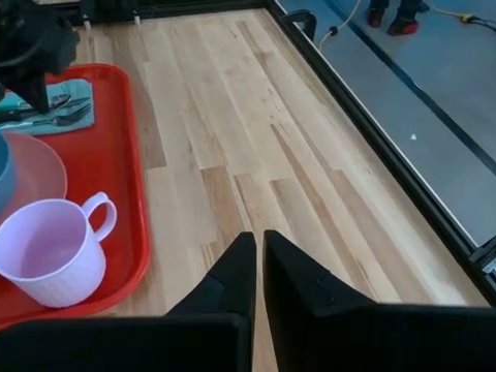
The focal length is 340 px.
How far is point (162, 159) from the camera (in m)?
0.495
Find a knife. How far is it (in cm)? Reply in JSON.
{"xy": [12, 115], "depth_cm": 52.9}
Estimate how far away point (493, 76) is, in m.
2.239
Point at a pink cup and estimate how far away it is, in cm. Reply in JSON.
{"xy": [47, 252], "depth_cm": 36.4}
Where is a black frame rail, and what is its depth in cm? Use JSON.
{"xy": [481, 273], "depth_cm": 38.6}
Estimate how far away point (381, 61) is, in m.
2.307
